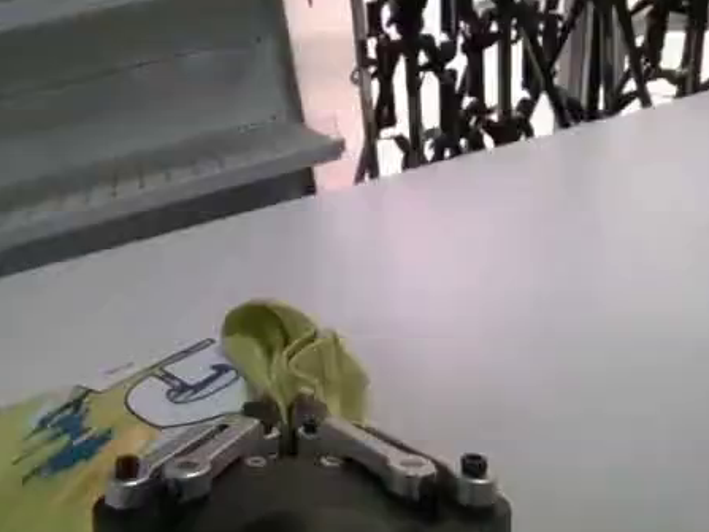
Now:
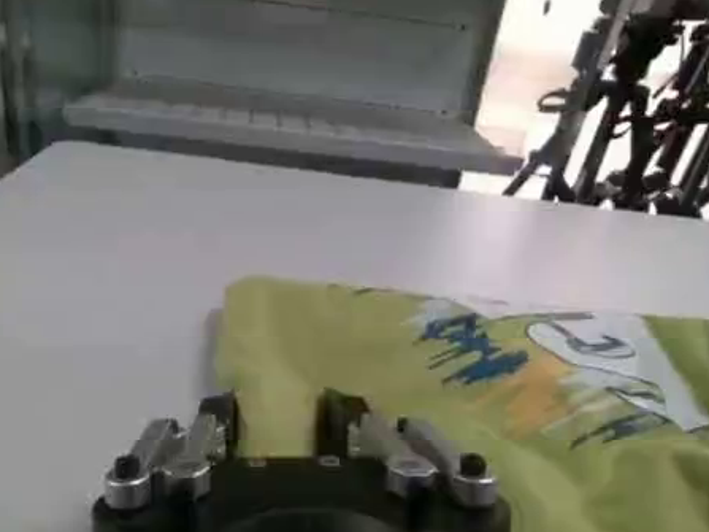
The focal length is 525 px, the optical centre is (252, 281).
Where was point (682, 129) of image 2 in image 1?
[473, 58]
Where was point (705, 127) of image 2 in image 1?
[493, 49]
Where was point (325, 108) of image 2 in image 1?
[159, 158]
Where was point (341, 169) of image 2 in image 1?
[203, 204]
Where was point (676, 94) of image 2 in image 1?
[446, 34]
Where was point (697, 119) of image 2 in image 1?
[481, 46]
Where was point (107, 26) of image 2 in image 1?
out of view
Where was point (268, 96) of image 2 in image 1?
[104, 166]
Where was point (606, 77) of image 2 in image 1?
[393, 37]
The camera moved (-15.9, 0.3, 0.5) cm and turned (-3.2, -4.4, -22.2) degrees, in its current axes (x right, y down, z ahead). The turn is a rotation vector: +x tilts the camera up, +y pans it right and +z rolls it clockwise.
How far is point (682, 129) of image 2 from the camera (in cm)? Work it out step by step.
Match in image 1: (473, 58)
Lens distortion: small
With the camera's turn undone = (473, 58) rotated by (3.2, 4.4, 22.2) degrees = (606, 129)
Shift in x = 606 - 682 = -76 px
Pixels from centre = 606 - 252 = 354 px
Depth = (focal length * move right - pixels from centre * move ahead) / shift = (525 * (-15.9) - 354 * 0.5) / (-76) = (-8347.5 - 177) / (-76) = -8524.5 / (-76) = 112.2 cm
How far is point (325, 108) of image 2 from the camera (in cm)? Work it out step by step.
Match in image 1: (159, 158)
Lens distortion: small
With the camera's turn undone = (159, 158) rotated by (3.2, 4.4, 22.2) degrees = (257, 110)
Shift in x = 257 - 325 = -68 px
Pixels from centre = 257 - 252 = 5 px
Depth = (focal length * move right - pixels from centre * move ahead) / shift = (525 * (-15.9) - 5 * 0.5) / (-68) = (-8347.5 - 2.5) / (-68) = -8350 / (-68) = 122.8 cm
